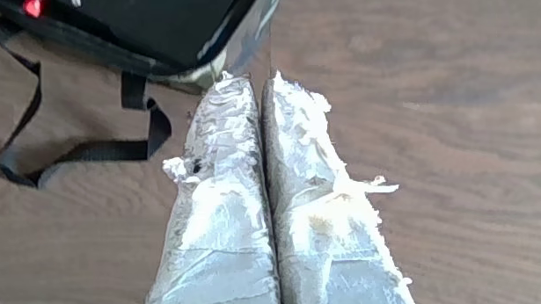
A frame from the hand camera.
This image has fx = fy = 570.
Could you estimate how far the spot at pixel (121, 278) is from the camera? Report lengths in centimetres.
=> 63.1 cm
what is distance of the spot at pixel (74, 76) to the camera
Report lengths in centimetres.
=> 64.5 cm
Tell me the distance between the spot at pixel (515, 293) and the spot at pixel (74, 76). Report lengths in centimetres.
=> 55.0 cm
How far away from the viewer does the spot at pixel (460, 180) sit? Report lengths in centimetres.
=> 65.7 cm
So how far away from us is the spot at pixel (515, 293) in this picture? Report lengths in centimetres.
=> 65.2 cm
